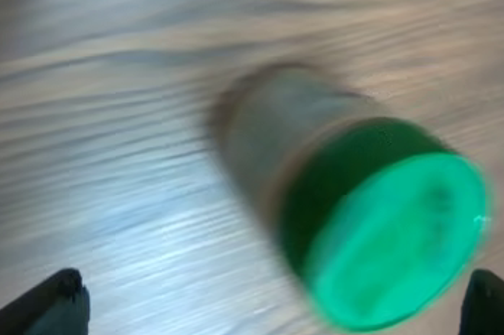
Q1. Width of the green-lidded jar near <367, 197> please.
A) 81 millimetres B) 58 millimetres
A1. B

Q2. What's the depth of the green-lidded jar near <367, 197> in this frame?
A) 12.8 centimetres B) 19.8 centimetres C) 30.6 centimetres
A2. A

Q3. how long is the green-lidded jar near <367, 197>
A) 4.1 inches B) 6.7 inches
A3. A

